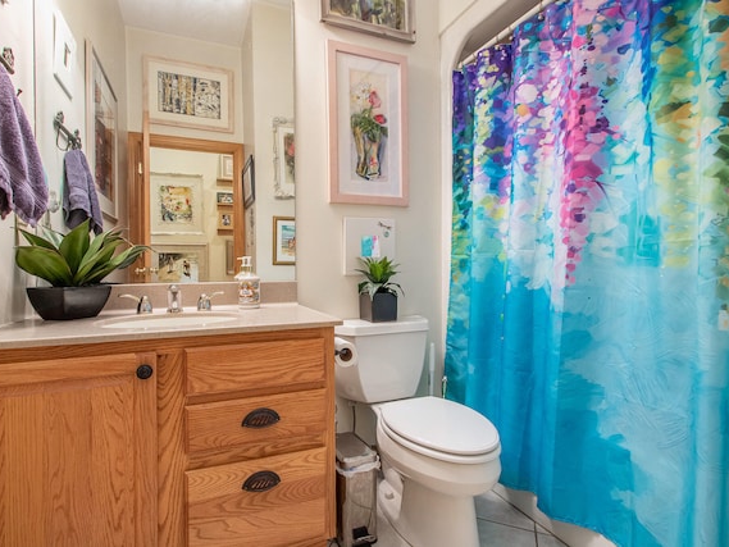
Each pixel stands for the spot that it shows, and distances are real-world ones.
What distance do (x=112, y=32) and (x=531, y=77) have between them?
5.17ft

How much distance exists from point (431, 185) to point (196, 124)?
3.61 ft

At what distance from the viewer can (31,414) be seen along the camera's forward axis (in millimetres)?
812

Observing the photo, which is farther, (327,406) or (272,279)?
(272,279)

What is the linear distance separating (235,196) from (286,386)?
851 millimetres

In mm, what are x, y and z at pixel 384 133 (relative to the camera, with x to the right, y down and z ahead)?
(92, -656, 1749)

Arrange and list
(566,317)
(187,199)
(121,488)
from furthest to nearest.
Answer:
1. (187,199)
2. (566,317)
3. (121,488)

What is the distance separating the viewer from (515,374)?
1432 millimetres

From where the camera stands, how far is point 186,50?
1.44m

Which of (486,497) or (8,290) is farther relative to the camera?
(486,497)

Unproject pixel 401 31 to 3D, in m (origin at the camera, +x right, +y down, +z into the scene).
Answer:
(0.17, -1.15, 1.77)

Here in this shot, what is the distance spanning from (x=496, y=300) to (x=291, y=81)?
4.16 feet

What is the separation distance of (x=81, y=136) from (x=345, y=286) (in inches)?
45.7

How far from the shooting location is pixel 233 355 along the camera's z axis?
1001 millimetres

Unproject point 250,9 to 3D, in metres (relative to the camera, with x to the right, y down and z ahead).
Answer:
(-0.48, -1.10, 1.53)

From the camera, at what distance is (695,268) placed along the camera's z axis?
97 cm

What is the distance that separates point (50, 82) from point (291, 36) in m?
0.91

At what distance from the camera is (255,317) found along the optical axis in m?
1.20

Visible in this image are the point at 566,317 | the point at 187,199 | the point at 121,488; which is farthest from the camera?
the point at 187,199

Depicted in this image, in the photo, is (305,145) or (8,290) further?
(305,145)

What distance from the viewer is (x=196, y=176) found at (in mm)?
1468

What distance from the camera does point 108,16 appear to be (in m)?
1.35

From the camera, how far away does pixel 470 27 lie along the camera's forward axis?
1.69 m
